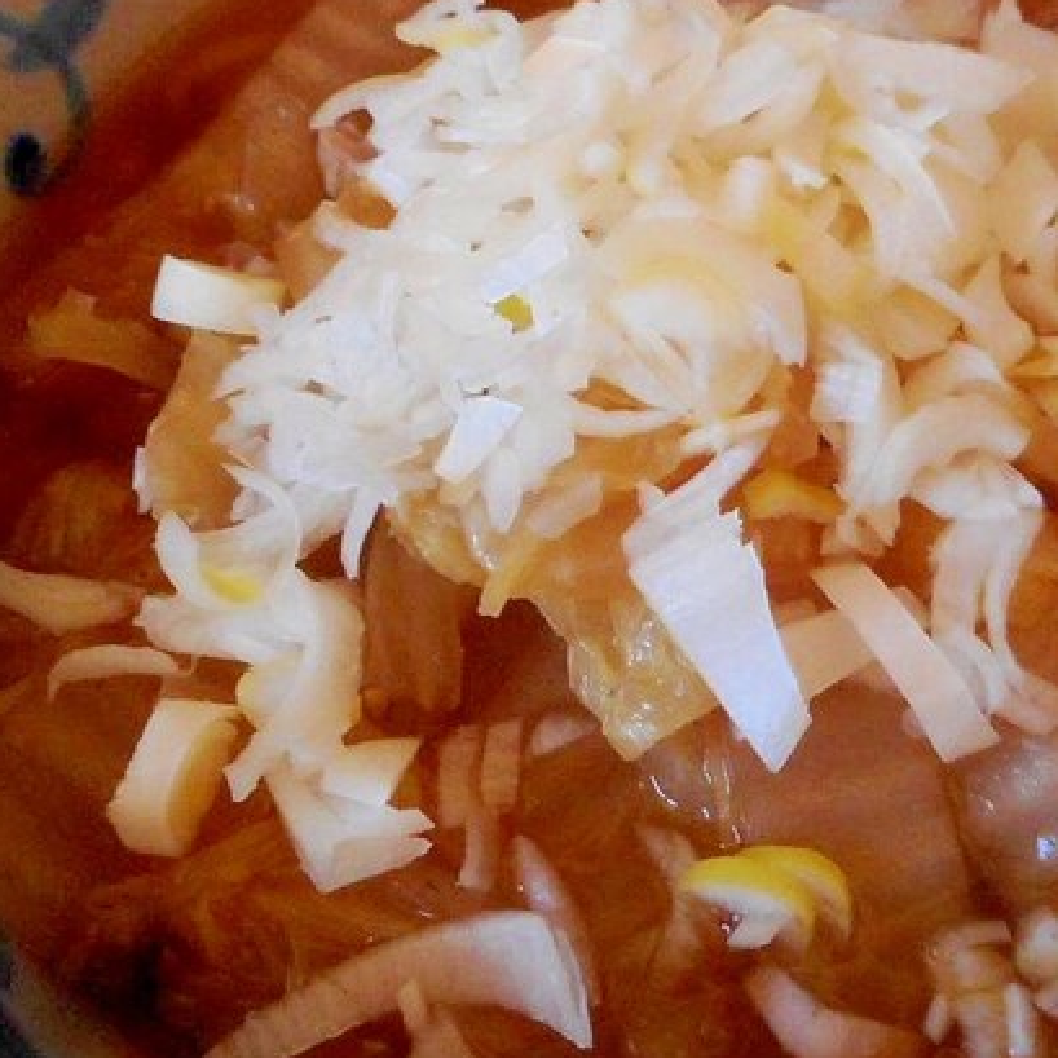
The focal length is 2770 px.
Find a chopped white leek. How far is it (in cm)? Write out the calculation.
Position in the image: (438, 973)
Edge pixels: (205, 1056), (567, 953)
Apparent size = sqrt((567 - 205)^2 + (1056 - 953)^2) = 376 px
Real size: about 3.1 cm
Distance from the camera = focal length * real size / apparent size = 2770 * 3.1 / 376 = 22.8 cm
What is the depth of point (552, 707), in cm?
24.6
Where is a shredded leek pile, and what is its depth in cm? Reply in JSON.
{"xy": [704, 355], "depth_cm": 23.8}
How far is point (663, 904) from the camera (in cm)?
23.8
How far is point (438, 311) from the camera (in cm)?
24.5
